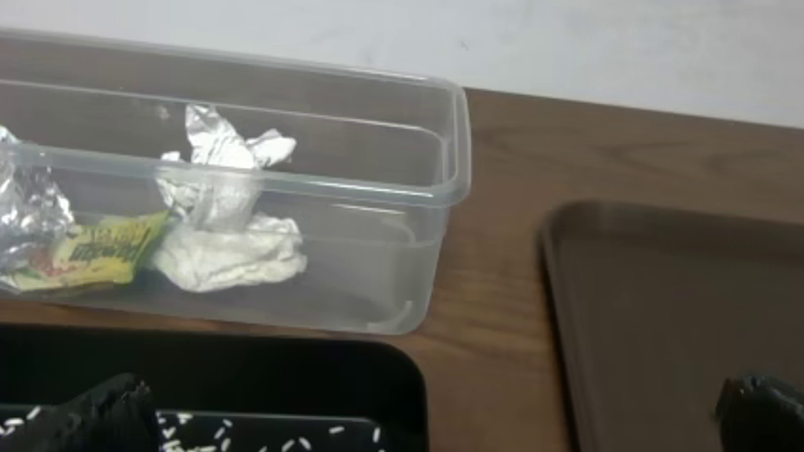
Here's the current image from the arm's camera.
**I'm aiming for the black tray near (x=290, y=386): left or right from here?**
left

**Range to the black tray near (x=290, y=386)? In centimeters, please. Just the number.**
27.0

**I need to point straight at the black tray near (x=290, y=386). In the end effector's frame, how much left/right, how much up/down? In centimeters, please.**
6.4 left, 12.5 down

